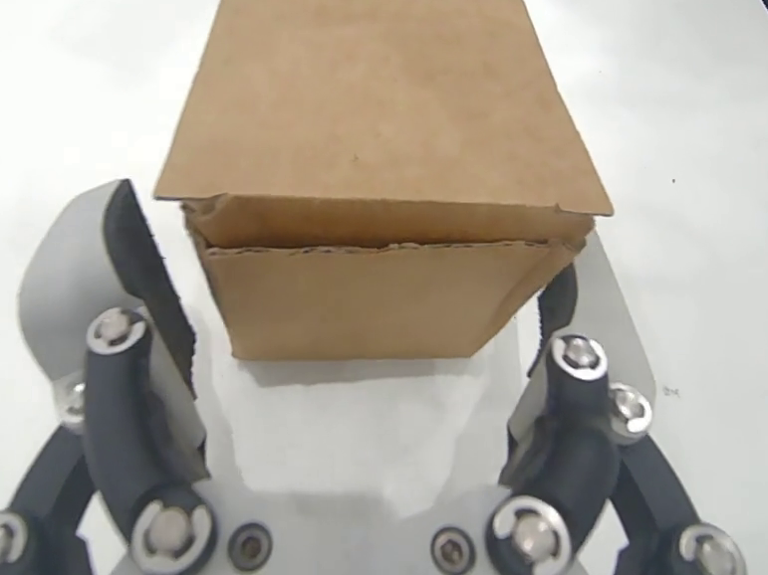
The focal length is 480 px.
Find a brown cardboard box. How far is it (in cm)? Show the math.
Position in the image: (378, 168)
Edge pixels: (166, 161), (603, 187)
Span in the image = √((603 - 166)² + (187 - 161)²) = 438 px
Real span ≈ 7.8 cm
Distance = focal length · real span / span in the image = 480 · 7.8 / 438 = 8.5 cm
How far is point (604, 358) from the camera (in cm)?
8.1
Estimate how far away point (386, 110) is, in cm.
9.4
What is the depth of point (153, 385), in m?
0.081
